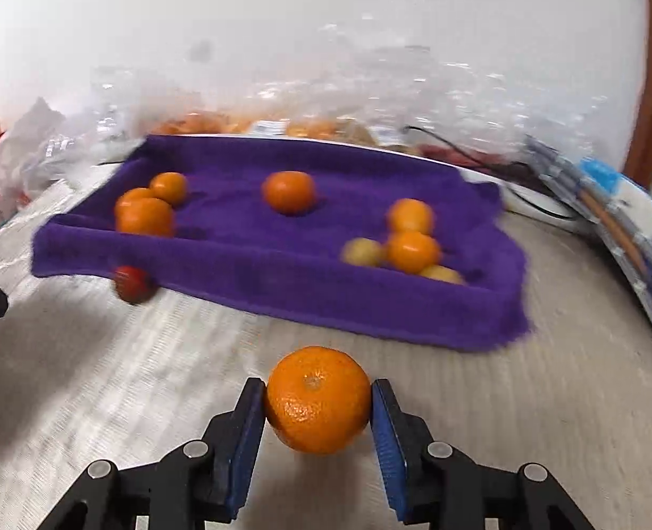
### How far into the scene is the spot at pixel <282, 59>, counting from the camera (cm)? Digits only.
43.0

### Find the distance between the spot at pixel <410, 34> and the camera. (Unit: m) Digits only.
0.389

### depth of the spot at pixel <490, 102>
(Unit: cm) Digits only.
37.9

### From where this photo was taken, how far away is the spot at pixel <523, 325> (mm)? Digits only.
185

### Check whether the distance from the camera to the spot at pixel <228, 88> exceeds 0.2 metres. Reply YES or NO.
YES

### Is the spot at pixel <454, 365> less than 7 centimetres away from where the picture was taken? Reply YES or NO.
NO

